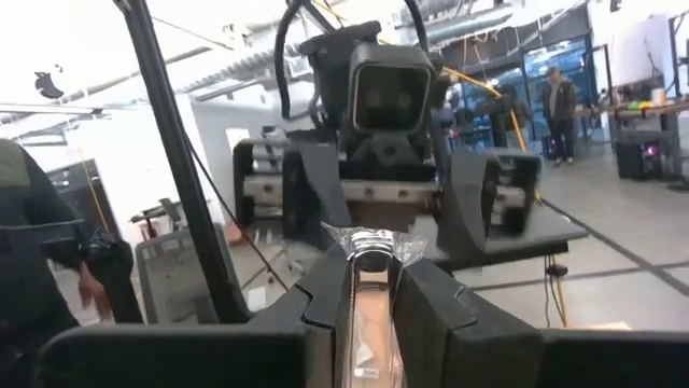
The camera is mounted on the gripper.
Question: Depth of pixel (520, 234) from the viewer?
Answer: around 0.221 m

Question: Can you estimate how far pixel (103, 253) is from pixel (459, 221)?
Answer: around 0.782 m

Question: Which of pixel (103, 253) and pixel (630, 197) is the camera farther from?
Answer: pixel (630, 197)

